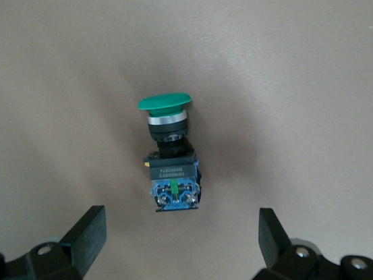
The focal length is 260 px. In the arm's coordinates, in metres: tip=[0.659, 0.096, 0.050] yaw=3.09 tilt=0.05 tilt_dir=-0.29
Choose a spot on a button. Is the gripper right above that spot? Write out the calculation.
Button: pixel (170, 158)
Spot straight below the gripper: (188, 197)
Offset right in the image ≈ -0.012 m
Offset up in the image ≈ 0.028 m
Image right, in the arm's axes = (cos(yaw), sin(yaw)) = (cos(3.09), sin(3.09)) = (-0.999, 0.052)
Image up, in the arm's axes = (-sin(yaw), cos(yaw)) = (-0.052, -0.999)
Move = offset right × image right + offset up × image up = -0.012 × (-0.999, 0.052) + 0.028 × (-0.052, -0.999) = (0.011, -0.029) m
New position = tip + move = (0.659, 0.096) + (0.011, -0.029) = (0.670, 0.067) m
Distance to move = √(0.011² + (-0.029)²) = 0.031 m
Lined up (within 0.02 m)? 0.031 ≥ 0.02, so no
